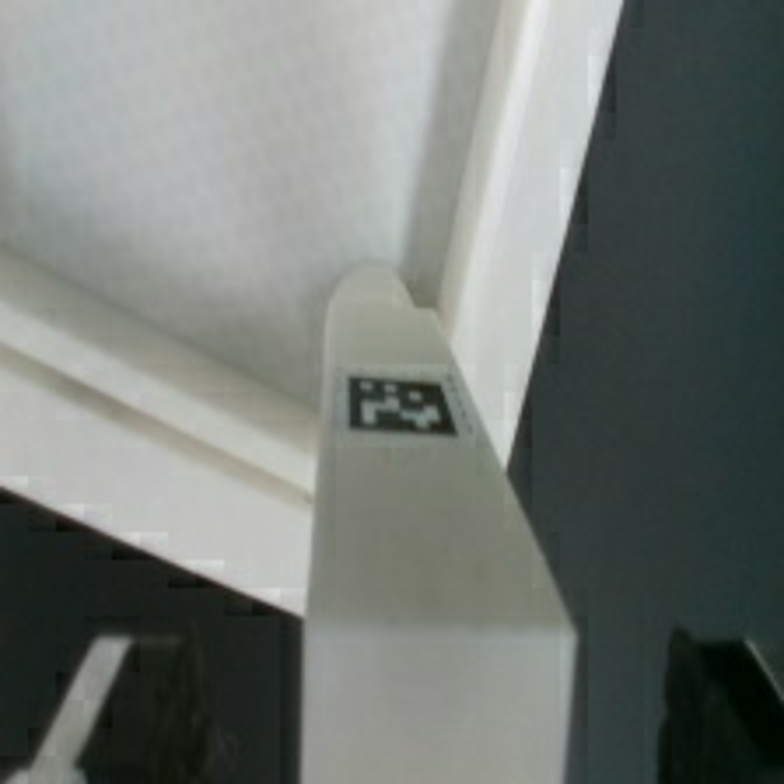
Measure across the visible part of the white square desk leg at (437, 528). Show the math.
True size: about 3.0 cm
Edge pixels: (315, 525), (529, 532)
Size in pixels = sqrt((529 - 315)^2 + (532 - 525)^2) = 214 px
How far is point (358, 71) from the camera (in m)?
0.18
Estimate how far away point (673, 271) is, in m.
0.20
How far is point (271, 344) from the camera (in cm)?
18.7
